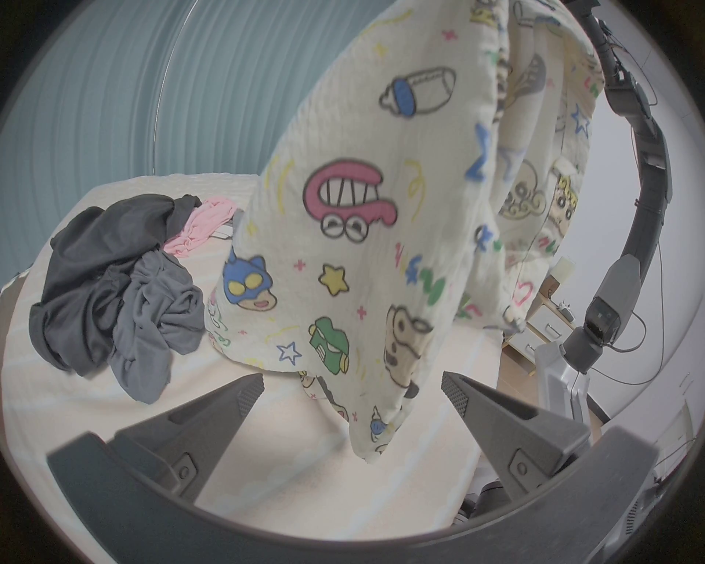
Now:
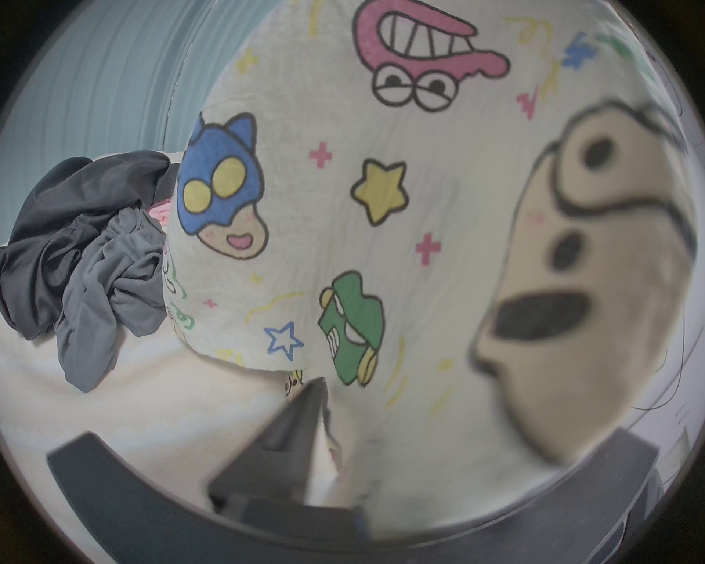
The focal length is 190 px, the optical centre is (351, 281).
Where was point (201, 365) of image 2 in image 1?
[238, 368]
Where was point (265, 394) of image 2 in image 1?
[287, 382]
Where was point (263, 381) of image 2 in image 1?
[284, 374]
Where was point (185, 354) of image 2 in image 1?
[225, 362]
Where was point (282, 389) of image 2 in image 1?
[298, 377]
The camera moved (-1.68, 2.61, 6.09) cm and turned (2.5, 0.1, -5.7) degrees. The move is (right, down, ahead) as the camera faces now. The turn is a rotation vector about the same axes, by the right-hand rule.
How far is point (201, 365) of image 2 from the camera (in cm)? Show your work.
In image 1: (238, 368)
Lens distortion: too large to triangulate
Depth by eye: about 12.4 cm
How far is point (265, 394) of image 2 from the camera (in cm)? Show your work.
In image 1: (287, 382)
Lens distortion: too large to triangulate
Depth by eye: about 13.2 cm
